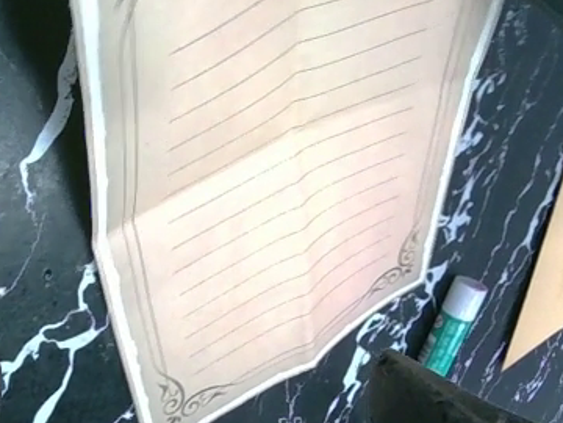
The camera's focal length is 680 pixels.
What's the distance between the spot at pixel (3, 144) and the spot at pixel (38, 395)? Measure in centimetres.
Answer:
Around 9.9 centimetres.
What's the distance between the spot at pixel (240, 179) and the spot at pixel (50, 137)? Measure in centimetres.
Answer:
Around 8.2 centimetres.
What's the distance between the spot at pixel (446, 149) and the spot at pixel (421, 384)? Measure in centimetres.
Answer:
Around 24.5 centimetres.
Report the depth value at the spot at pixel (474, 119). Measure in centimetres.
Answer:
Around 36.3 centimetres.
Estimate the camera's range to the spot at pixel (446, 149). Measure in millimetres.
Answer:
Around 349 millimetres.
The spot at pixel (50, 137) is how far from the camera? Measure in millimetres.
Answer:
Around 201 millimetres.
